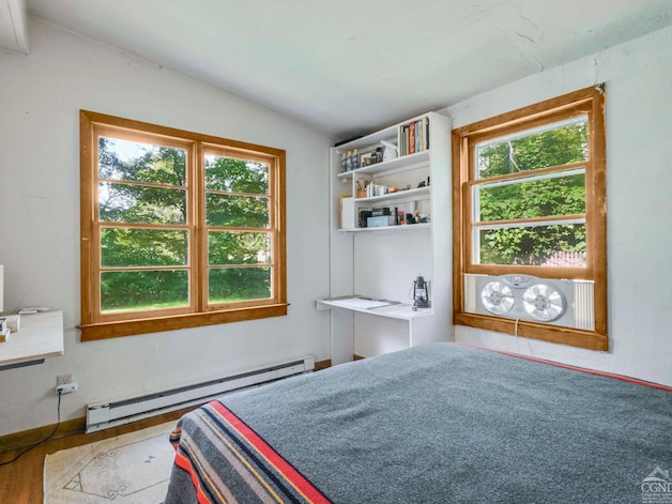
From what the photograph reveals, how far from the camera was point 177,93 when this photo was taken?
9.63 feet

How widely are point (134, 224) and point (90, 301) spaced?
629 millimetres

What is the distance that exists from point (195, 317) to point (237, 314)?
35 centimetres

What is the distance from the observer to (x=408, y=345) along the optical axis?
3324mm

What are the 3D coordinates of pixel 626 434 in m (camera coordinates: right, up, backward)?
(0.81, -0.51, -1.02)

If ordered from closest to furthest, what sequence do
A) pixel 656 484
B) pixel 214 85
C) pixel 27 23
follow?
1. pixel 656 484
2. pixel 27 23
3. pixel 214 85

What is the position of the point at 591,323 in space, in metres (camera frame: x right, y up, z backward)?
(1.57, -0.44, -2.24)

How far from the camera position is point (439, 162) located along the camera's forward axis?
2902 millimetres

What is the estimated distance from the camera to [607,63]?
2.14 m

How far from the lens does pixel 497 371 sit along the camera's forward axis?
1571 mm

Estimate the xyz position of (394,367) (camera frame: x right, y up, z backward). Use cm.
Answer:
(26, -52, -164)

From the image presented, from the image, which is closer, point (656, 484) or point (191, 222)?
point (656, 484)

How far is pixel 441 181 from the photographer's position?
9.56 feet

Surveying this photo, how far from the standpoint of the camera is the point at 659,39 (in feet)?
6.37

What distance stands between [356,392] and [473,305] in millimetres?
1816

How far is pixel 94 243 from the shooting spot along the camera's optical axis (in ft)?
8.65

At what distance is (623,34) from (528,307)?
169 centimetres

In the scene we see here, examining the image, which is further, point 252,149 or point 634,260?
point 252,149

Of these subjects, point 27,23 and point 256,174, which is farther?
point 256,174

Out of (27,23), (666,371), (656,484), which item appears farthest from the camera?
(27,23)

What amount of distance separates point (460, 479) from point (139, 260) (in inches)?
108

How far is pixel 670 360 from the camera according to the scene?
1.95m

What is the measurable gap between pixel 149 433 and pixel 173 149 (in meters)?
2.14
